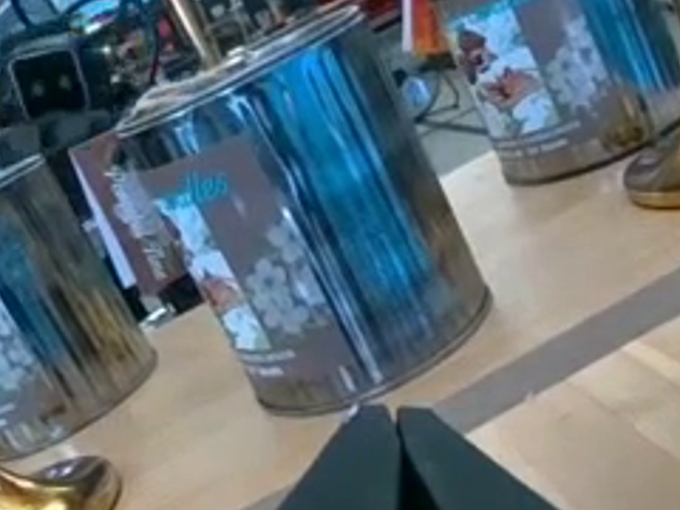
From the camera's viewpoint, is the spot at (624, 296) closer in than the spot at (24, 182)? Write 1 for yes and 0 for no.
1

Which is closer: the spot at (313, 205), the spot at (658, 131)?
The spot at (313, 205).

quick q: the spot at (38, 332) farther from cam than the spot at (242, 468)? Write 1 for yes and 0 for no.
1

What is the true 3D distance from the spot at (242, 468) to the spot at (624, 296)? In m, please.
0.102 meters.

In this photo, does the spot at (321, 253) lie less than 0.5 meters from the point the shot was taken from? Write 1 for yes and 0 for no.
1

